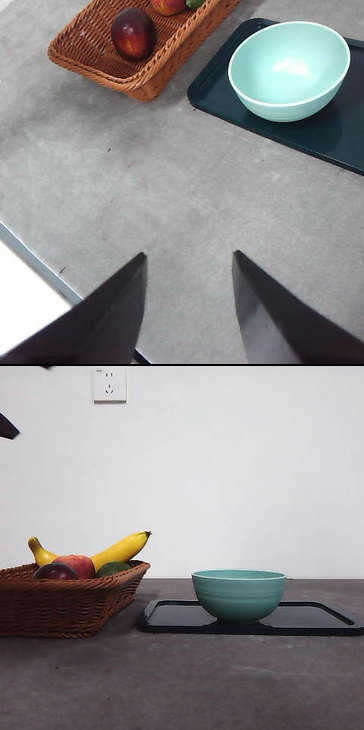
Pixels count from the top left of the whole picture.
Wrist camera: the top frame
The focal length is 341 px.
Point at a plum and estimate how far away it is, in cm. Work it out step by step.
Location: (134, 33)
Opposite edges: (113, 44), (153, 24)
Span in pixels = √((153 - 113)² + (44 - 24)²) = 45 px
Physical span ≈ 6.1 cm
Depth = focal length · physical span / span in pixels = 341 · 6.1 / 45 = 46.2 cm
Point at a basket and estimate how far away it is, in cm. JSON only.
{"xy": [156, 72], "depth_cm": 41.2}
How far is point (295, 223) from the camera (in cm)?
32.9
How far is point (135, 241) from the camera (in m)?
0.367
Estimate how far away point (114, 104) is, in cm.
48.3
